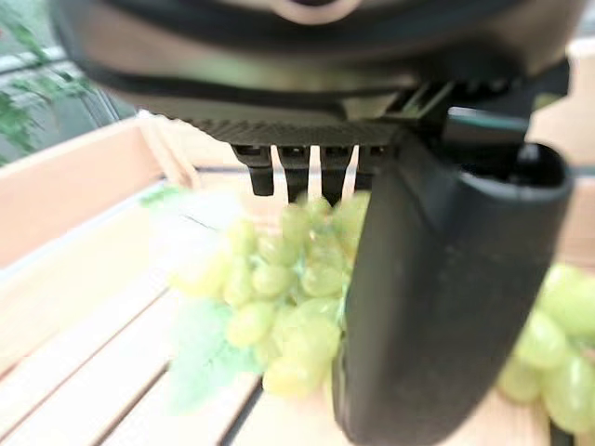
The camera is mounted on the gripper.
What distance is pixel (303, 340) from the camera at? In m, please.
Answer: Depth: 0.108 m.
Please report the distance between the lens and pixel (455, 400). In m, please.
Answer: Looks like 0.067 m.
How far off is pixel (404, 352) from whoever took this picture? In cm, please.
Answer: 6.3 cm from the camera.
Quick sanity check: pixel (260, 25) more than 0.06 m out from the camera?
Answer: no
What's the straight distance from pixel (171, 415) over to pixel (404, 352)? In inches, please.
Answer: Just about 5.9 in.
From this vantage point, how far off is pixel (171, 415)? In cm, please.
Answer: 15.1 cm or so.
